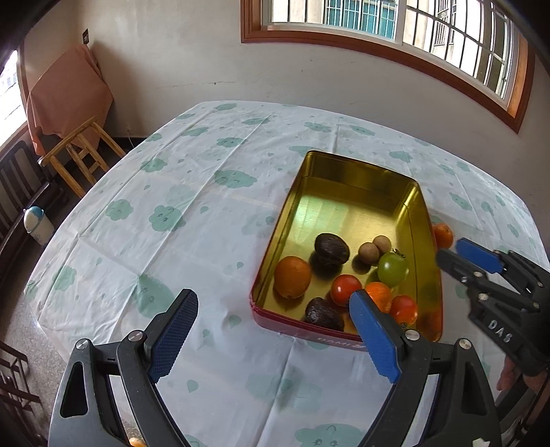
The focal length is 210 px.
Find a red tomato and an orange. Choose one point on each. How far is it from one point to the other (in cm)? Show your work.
Red tomato: pixel (344, 284), depth ≈ 18.4 cm
Orange: pixel (293, 272), depth ≈ 18.6 cm
Gap in the image plane ≈ 5.0 cm
Depth gap = 18.6 - 18.4 = 0.2 cm
Distance = √(gap in the image plane² + depth gap²) = √(5.0² + 0.2²) = 5.0 cm
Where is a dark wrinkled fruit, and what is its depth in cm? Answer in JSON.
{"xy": [319, 314], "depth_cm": 15.6}
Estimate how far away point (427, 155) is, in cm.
41.5
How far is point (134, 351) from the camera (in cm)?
5.7
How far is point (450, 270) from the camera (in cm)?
12.3
